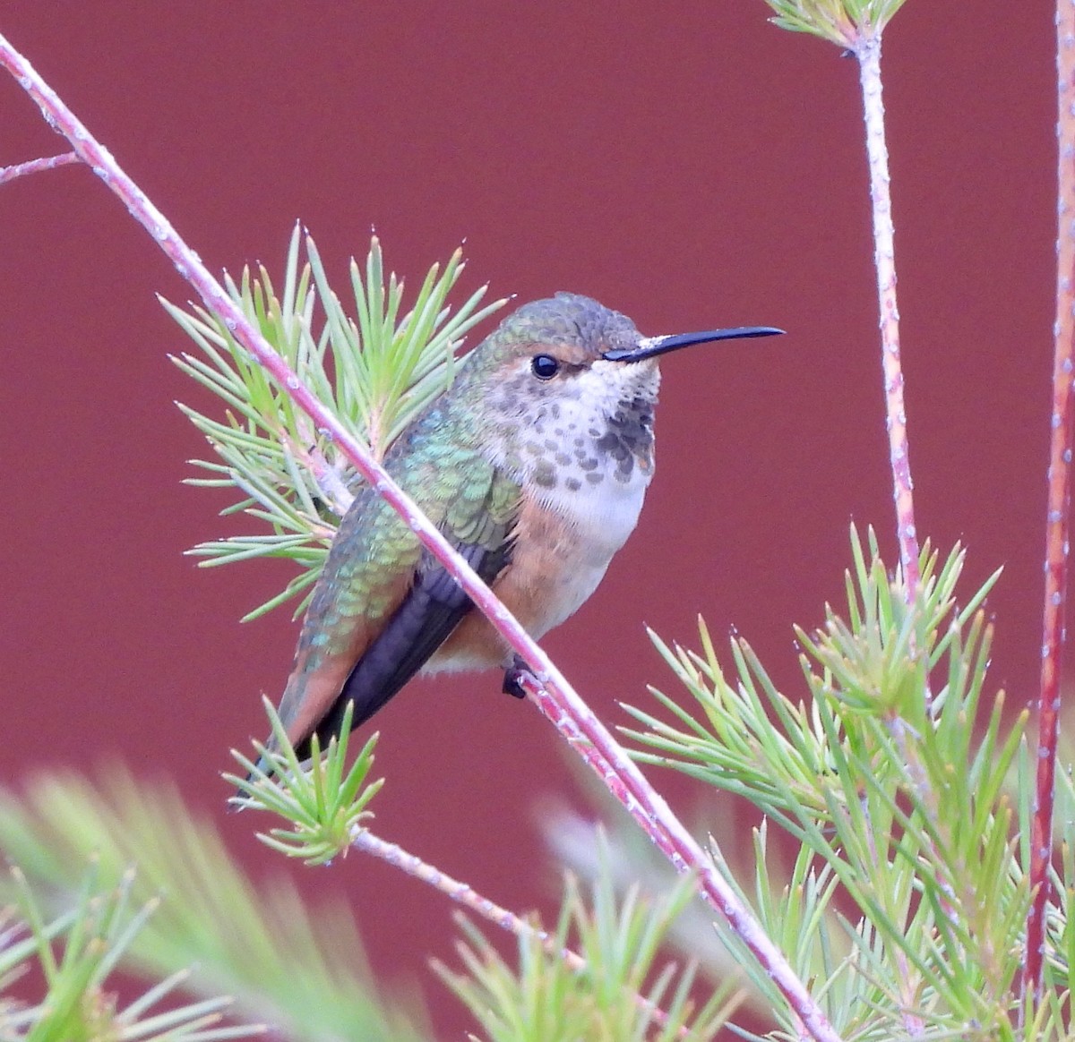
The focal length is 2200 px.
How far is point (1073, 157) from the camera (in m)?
0.127
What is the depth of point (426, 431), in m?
0.228
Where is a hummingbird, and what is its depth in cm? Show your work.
Pixel: (496, 504)
Endpoints: (290, 740), (639, 332)
Span in the image = √((639 - 290)² + (740 - 332)²) = 537 px
Real span ≈ 5.4 cm
Distance from the camera = focal length × real span / span in the image = 2200 × 5.4 / 537 = 22.1 cm
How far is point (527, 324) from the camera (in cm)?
22.8
